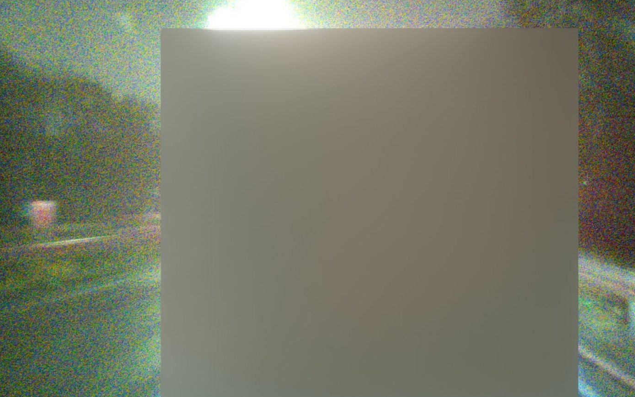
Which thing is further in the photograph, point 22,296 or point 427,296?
point 22,296

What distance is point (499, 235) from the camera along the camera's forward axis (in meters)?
15.9

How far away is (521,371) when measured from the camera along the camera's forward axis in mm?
6776

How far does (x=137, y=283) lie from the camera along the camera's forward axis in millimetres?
14265

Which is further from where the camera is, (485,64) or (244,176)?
(244,176)

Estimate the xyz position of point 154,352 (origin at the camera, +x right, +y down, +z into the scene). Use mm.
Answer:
(-1669, 1509, 7783)

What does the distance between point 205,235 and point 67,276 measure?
1258cm

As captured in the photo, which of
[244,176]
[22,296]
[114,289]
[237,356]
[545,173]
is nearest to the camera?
[237,356]

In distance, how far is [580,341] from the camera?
8087 millimetres

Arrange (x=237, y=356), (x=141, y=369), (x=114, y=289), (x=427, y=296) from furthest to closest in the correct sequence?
(x=114, y=289), (x=427, y=296), (x=237, y=356), (x=141, y=369)

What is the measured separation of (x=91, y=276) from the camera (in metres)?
15.7

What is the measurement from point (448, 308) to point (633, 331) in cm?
245

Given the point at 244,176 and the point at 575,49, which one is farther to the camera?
the point at 244,176

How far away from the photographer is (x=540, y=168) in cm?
2093

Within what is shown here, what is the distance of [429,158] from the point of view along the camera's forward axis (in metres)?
21.4

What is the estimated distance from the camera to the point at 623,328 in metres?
8.57

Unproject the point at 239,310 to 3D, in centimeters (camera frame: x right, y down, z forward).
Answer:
(-113, 155, 1092)

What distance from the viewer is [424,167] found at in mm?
21419

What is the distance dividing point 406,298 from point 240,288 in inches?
185

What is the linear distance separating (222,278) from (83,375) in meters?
8.44

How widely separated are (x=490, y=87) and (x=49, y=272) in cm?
1270

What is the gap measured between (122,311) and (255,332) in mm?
2736

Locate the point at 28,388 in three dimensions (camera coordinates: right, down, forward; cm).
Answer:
(-239, 150, 636)
